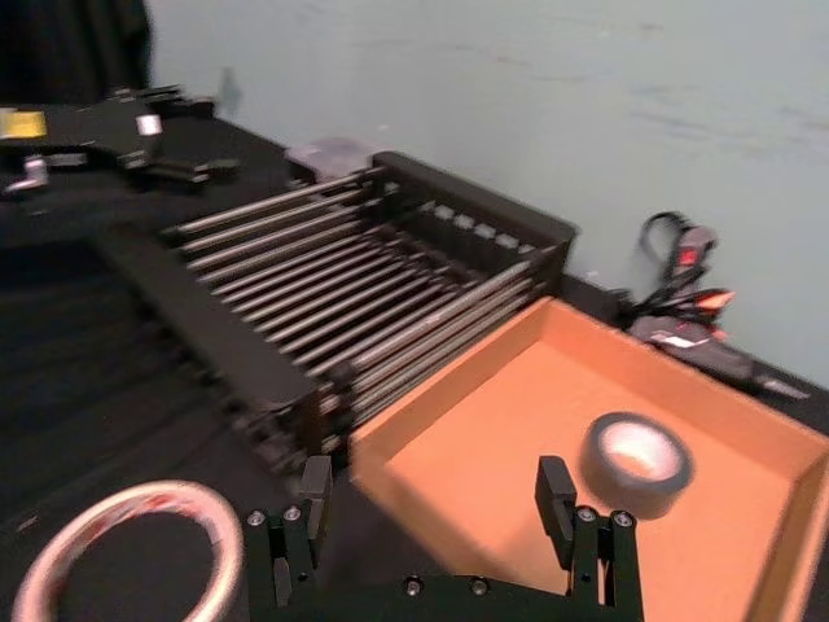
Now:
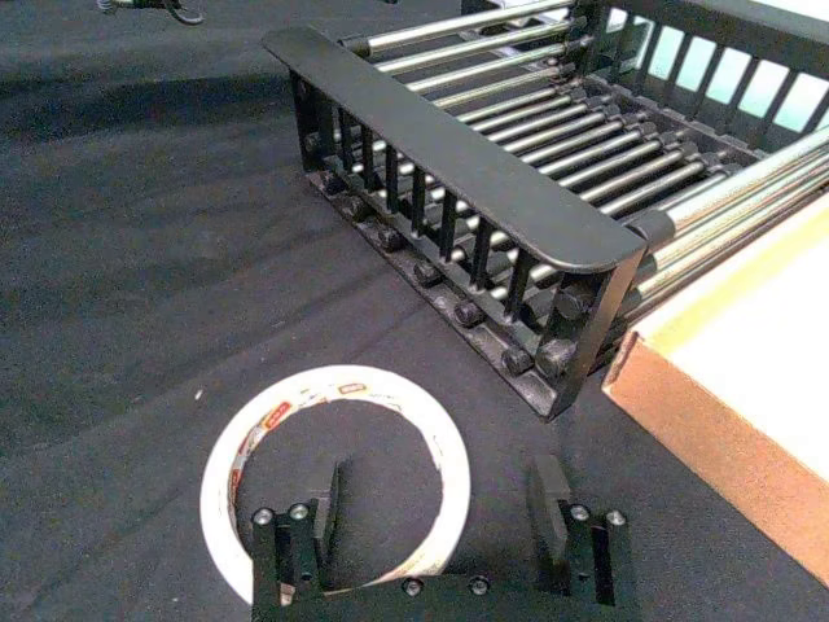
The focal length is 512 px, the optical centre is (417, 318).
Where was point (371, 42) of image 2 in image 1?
[182, 228]
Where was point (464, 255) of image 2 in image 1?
hidden
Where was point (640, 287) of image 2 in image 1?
[354, 405]
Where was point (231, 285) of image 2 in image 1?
[68, 426]
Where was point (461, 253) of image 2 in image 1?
hidden
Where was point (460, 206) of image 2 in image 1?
hidden
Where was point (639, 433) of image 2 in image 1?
[372, 507]
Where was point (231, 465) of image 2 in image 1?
[49, 575]
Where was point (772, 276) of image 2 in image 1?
[490, 377]
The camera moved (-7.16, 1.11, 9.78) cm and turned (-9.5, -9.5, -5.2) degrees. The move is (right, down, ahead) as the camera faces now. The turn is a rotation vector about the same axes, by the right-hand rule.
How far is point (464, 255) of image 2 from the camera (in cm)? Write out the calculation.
Same point in image 1: hidden, so can't triangulate
Depth ≈ 24.7 cm
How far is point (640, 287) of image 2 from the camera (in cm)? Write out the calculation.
Same point in image 1: (354, 405)
Lens distortion: small
With the camera's turn undone = (354, 405) rotated by (9.5, 9.5, 5.2) degrees = (436, 317)
Disparity in x = 436 - 640 = -204 px
Pixels from centre = 436 - 417 = 19 px
Depth = (focal length · move right - pixels from centre · move ahead) / disparity = (512 · (-7.16) - 19 · 9.78) / (-204) = (-3665.92 - 185.82) / (-204) = -3851.74 / (-204) = 18.9 cm
